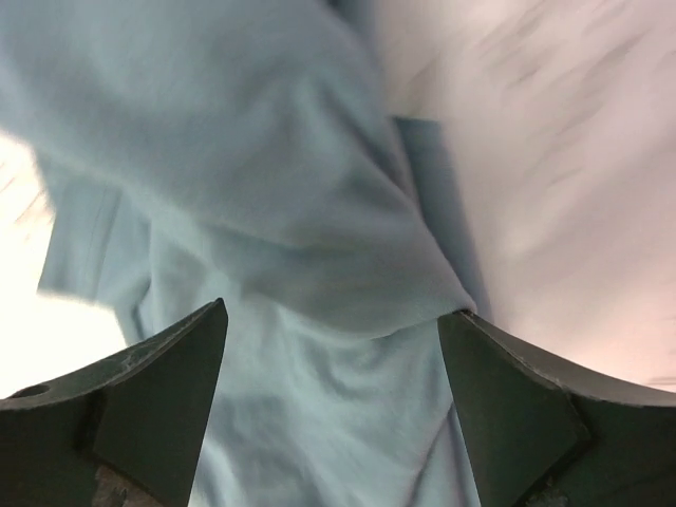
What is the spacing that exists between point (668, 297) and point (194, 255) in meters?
0.18

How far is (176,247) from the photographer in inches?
7.64

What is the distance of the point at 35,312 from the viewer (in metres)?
0.25

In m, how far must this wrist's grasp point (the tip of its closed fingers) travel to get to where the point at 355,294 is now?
0.02

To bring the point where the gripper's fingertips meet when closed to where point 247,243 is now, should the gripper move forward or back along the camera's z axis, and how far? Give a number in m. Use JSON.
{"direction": "forward", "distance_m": 0.021}

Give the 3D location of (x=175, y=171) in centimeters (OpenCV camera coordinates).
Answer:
(-6.4, -3.3, 16.5)

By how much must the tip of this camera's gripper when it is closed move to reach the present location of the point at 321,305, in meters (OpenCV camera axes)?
(-0.004, 0.000, 0.019)

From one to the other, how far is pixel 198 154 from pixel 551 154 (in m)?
0.13

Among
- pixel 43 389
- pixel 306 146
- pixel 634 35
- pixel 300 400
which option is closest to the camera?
pixel 43 389

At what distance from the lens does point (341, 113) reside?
0.14 metres

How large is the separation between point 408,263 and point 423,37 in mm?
74

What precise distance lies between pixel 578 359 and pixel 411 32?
13.2 cm

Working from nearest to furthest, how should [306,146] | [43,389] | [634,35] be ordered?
[43,389] → [634,35] → [306,146]

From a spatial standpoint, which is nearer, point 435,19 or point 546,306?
point 435,19

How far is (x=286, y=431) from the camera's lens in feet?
0.71

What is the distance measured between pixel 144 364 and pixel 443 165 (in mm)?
109

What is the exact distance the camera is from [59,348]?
0.26m

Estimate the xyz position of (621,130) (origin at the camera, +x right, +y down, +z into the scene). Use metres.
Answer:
(0.085, -0.037, 0.121)

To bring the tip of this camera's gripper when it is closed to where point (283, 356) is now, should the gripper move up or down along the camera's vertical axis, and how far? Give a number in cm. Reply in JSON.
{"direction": "down", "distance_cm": 2.8}

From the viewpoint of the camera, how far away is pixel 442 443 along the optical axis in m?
0.18

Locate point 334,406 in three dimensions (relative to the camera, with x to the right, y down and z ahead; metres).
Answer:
(-0.001, 0.070, 0.189)

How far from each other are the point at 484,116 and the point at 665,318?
0.09 metres

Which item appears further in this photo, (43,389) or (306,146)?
(306,146)

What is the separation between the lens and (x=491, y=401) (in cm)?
10.0

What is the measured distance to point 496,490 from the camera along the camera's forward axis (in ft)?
0.32

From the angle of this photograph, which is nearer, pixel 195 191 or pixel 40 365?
pixel 195 191

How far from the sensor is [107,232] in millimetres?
210
